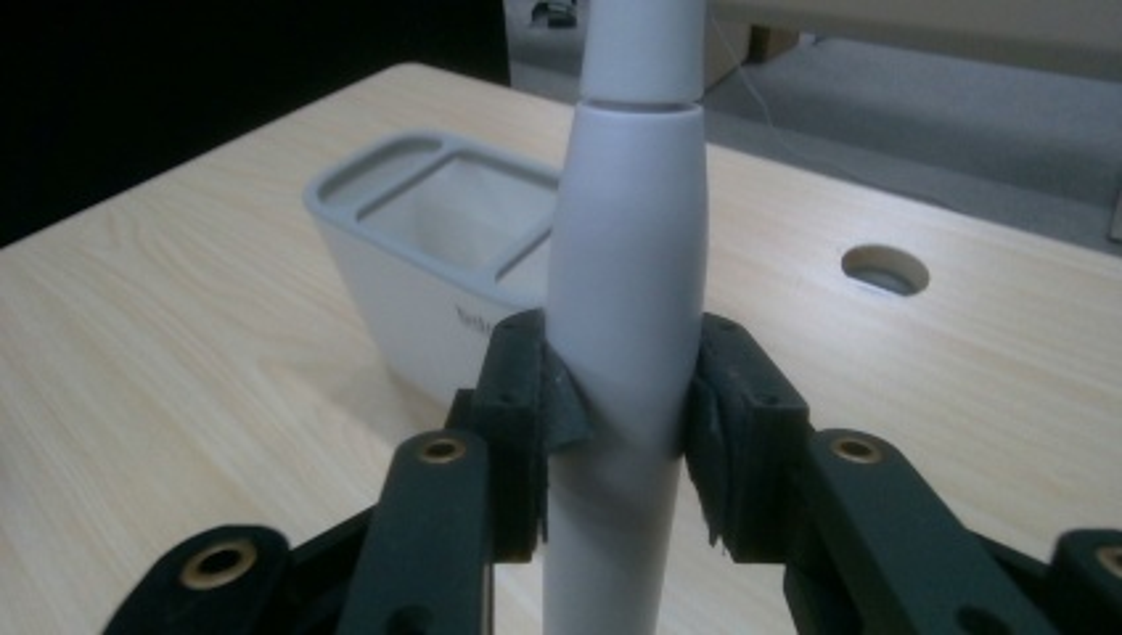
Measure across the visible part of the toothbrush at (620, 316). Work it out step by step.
Actual size ≈ 2.3 cm
Opposite edges: (545, 312), (699, 321)
Size in the image = √((699 - 545)² + (321 - 312)²) = 154 px
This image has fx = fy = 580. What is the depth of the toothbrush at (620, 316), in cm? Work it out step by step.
Depth = focal length × actual size / size in the image = 580 × 2.3 / 154 = 8.7 cm
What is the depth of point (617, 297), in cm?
8.1
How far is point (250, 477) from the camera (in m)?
0.28
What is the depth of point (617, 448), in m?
0.09
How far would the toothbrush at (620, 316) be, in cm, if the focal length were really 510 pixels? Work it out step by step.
Depth = focal length × actual size / size in the image = 510 × 2.3 / 154 = 7.6 cm
